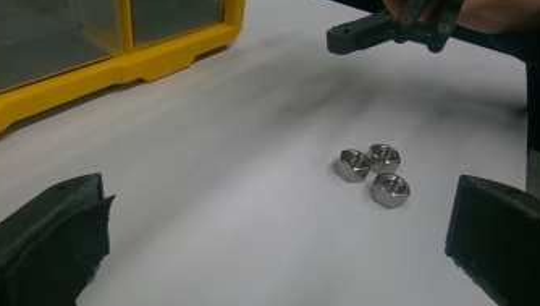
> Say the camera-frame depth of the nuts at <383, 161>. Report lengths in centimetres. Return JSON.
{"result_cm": 24.9}
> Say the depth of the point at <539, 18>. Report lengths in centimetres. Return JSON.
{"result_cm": 29.0}
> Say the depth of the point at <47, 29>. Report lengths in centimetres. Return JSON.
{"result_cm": 21.6}
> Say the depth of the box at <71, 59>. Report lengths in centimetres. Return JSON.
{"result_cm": 23.9}
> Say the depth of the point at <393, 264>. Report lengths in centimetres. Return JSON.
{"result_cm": 19.9}
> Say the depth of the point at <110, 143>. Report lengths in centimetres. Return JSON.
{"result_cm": 22.9}
